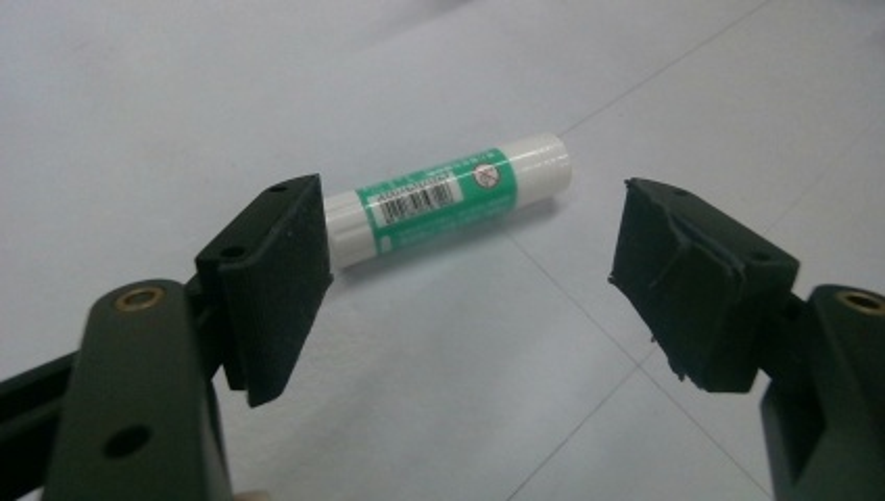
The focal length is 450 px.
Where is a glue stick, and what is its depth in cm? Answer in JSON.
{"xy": [385, 216], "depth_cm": 15.5}
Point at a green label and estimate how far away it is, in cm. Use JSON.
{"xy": [456, 193], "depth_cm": 16.2}
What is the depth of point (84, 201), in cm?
17.4
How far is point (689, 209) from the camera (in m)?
0.091
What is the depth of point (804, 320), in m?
0.071
